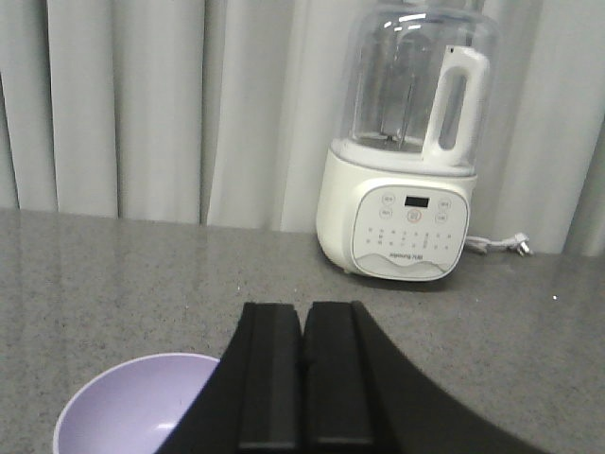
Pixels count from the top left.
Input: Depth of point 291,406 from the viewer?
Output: Roughly 3.0 in from the viewpoint.
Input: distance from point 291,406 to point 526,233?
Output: Somewhere around 33.9 in.
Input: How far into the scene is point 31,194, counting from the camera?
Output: Estimated at 29.9 in.
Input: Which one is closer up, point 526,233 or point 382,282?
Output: It looks like point 382,282 is nearer.
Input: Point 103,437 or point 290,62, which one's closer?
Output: Point 103,437 is closer to the camera.
